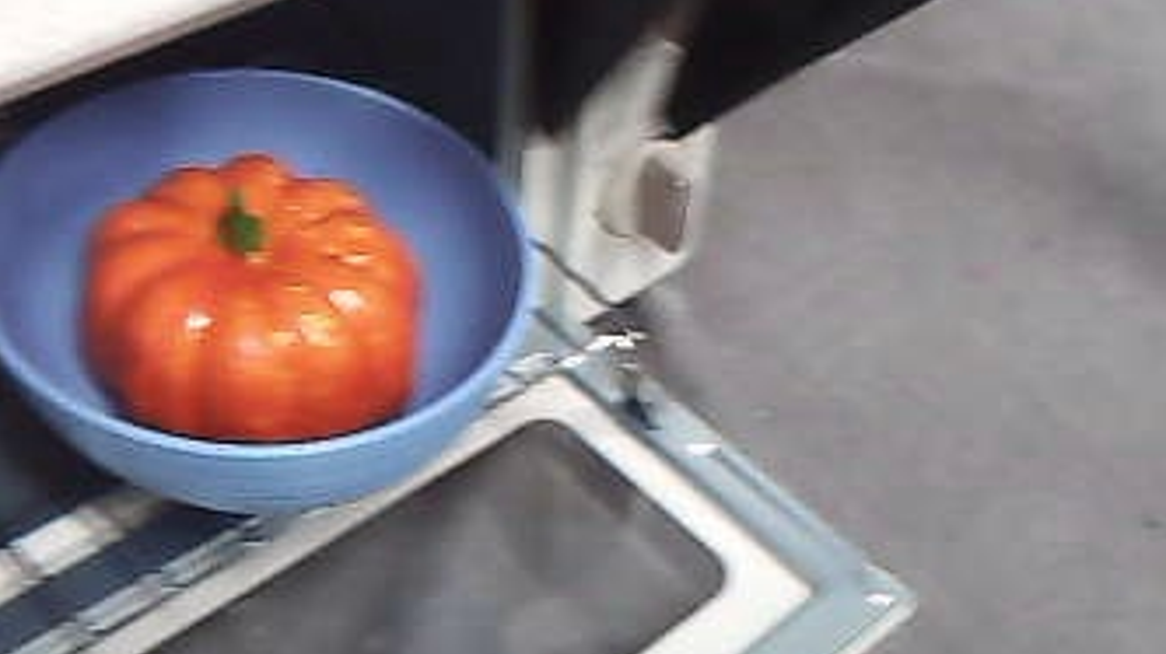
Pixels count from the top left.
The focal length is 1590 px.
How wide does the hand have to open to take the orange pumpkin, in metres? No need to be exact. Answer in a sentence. The real width of the orange pumpkin is roughly 0.08 m.
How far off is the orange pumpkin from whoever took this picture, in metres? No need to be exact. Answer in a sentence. The z-distance from the camera to the orange pumpkin is 0.39 m.
